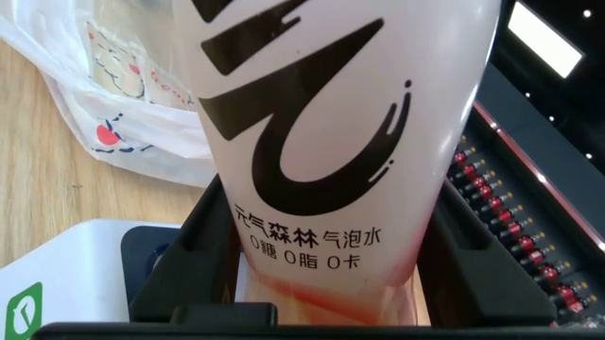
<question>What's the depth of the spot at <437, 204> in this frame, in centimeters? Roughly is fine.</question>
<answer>9 centimeters</answer>
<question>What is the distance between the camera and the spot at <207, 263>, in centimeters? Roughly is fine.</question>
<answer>7 centimeters</answer>
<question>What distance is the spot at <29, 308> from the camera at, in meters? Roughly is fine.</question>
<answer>0.11 meters</answer>
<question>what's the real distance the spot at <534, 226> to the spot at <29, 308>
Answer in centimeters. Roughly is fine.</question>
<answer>252 centimeters</answer>
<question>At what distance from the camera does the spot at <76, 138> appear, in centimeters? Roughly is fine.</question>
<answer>21 centimeters</answer>
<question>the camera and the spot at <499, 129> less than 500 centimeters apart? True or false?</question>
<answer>true</answer>
